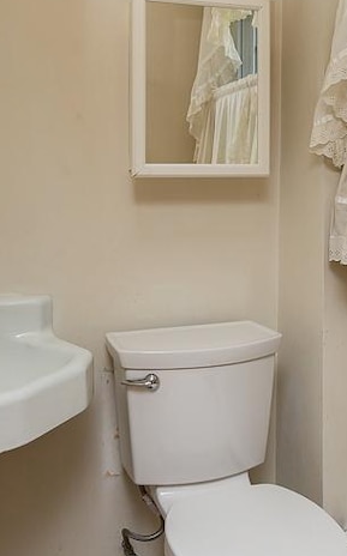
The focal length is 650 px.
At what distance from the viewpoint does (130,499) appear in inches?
70.8

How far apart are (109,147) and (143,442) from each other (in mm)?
753

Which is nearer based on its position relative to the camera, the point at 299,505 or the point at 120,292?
the point at 299,505

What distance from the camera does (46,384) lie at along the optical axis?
1.27 meters

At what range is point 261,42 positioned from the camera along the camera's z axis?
167 cm

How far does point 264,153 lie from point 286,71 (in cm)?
29

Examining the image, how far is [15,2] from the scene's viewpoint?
1.59 m

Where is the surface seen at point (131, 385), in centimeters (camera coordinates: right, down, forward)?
(-10, 25, 153)

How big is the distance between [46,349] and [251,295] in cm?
62

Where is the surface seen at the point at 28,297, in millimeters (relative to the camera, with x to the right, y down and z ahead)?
(-360, 48, 1624)

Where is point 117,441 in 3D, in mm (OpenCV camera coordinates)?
(-151, 441, 1773)

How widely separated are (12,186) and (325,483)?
111 cm

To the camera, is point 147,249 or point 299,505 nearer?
point 299,505

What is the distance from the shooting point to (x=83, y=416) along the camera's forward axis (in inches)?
68.5

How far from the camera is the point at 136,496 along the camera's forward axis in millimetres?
1802

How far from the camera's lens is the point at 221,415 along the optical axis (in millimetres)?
1584

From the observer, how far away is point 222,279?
71.8 inches

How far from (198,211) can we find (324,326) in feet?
1.51

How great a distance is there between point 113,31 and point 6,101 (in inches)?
13.1

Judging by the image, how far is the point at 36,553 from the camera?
1.74m
